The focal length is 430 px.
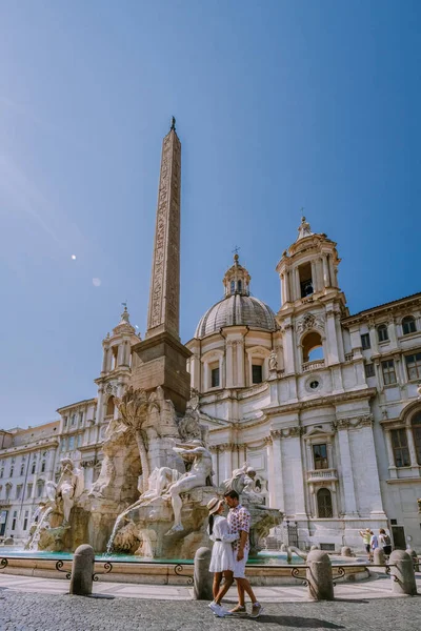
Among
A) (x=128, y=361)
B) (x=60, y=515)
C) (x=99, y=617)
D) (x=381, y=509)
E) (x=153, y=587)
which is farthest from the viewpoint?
(x=128, y=361)

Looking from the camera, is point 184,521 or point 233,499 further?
point 184,521

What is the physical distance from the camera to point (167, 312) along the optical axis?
54.7ft

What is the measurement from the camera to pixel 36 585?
716cm

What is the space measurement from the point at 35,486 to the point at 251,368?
30.0 meters

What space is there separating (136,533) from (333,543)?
19.2 metres

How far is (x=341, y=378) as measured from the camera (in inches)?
1201

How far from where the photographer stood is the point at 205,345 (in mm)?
45969

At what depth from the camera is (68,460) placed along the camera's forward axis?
14.6m

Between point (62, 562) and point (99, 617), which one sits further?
point (62, 562)

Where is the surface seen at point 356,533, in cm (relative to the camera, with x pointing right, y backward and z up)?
(873, -2575, -1307)

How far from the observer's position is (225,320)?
4762cm

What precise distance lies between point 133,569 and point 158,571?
1.52 feet

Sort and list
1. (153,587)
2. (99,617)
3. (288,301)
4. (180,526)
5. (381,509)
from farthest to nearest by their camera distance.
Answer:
(288,301) > (381,509) > (180,526) > (153,587) > (99,617)

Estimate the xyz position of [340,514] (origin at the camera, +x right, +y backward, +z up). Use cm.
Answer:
(826, -2733, -1267)

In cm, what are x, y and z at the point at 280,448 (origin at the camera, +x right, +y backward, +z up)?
(513, -3153, -976)

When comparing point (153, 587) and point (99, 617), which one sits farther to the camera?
point (153, 587)

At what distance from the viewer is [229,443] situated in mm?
37062

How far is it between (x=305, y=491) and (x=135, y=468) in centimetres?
1893

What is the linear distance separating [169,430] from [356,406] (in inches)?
756

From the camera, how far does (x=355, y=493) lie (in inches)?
1061

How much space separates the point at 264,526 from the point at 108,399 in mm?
37830

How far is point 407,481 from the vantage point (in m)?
25.5
